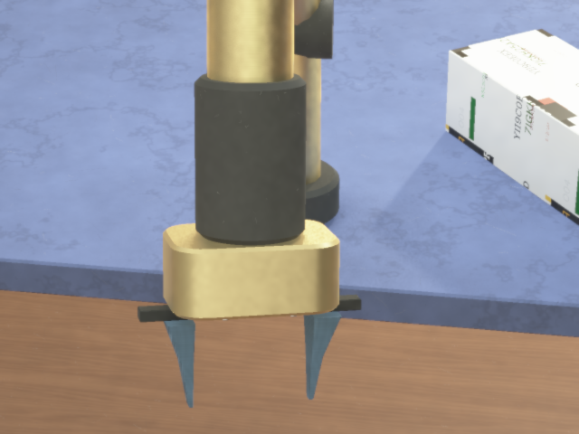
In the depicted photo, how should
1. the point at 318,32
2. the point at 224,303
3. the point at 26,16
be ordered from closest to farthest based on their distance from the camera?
the point at 224,303 → the point at 318,32 → the point at 26,16

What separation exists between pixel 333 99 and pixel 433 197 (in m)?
0.207

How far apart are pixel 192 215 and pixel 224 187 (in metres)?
0.583

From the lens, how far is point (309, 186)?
1396 millimetres

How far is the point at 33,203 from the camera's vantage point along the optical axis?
1.446 m

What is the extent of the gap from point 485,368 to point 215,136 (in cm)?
169.5

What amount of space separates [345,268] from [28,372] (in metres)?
1.221

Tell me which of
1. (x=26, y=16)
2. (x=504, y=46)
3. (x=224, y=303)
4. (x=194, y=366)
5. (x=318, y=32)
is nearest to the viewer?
(x=224, y=303)

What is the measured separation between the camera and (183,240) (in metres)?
0.861

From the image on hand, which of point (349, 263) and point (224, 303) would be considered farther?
point (349, 263)

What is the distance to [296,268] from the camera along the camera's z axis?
2.805ft

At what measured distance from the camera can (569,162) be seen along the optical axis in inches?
55.03

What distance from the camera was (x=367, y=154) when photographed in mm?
1521

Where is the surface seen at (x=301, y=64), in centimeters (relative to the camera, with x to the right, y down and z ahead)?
(0.9, -11.8, 134.6)

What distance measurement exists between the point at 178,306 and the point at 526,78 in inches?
26.94

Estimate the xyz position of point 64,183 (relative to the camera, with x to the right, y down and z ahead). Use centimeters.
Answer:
(-19.1, -2.8, 147.6)

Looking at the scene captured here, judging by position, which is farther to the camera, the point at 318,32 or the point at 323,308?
the point at 318,32

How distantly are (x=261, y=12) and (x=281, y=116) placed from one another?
0.051m

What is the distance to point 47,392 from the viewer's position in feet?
8.009

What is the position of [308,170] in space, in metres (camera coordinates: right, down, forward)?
(0.016, -0.037, 1.394)

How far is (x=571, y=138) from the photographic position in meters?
1.388

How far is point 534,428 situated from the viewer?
7.754ft
